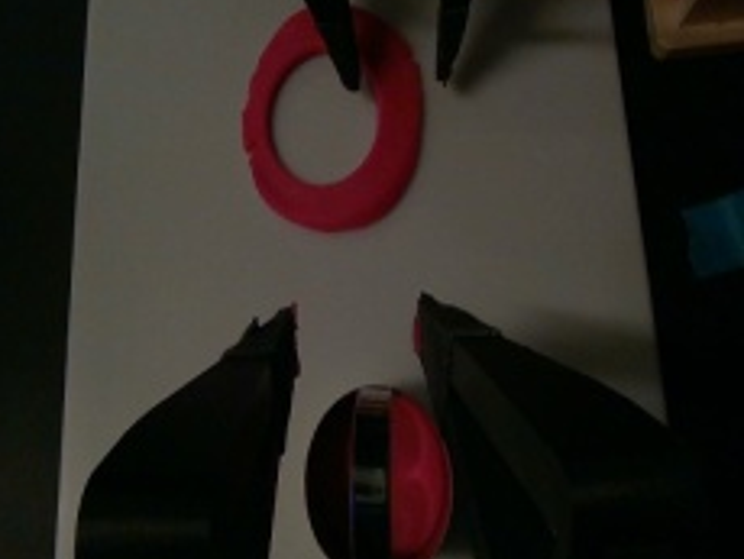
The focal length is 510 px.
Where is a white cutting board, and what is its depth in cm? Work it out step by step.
Location: (519, 211)
Endpoints: (76, 253), (645, 283)
Size in pixels = √((645 − 76)² + (283 − 253)²) = 570 px
Physical size ≈ 25.7 cm
Distance from the camera = focal length × physical size / size in pixels = 510 × 25.7 / 570 = 23.0 cm
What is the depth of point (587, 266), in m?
0.212
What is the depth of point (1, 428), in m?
0.235
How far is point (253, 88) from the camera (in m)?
0.242
